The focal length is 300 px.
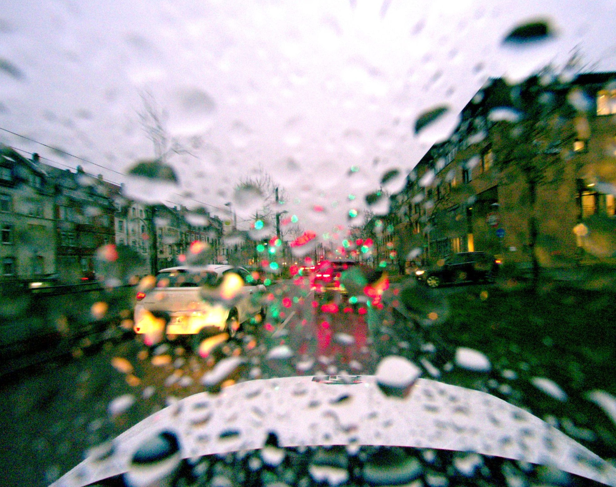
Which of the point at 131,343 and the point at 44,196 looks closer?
the point at 131,343

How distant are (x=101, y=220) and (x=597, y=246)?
6426 centimetres

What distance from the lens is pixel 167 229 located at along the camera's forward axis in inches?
2777

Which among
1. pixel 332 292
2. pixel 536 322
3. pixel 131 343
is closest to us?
pixel 131 343

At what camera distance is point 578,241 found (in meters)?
24.4

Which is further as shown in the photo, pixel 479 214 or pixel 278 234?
pixel 278 234

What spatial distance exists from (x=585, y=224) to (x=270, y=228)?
29661 mm

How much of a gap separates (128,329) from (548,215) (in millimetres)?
26600

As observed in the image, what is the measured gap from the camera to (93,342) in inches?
197

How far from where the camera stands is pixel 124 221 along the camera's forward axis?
5747cm

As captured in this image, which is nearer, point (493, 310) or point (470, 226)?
point (493, 310)

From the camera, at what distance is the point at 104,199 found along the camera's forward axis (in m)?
53.0

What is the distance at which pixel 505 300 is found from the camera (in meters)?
7.84

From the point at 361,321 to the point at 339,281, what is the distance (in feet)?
4.72

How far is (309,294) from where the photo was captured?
9.73 meters

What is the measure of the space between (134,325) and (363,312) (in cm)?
643

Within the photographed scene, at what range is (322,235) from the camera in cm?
991

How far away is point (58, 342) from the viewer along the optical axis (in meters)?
5.54

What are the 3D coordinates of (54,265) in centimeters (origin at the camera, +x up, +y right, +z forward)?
(-300, -3349, 4335)

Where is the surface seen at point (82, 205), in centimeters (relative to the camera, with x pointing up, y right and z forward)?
(548, -3329, 4867)

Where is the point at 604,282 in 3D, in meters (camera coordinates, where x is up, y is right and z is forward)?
(-1.38, 10.78, 10.13)

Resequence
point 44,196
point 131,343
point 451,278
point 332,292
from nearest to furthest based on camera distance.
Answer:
point 131,343, point 332,292, point 451,278, point 44,196

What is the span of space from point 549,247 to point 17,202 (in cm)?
5533
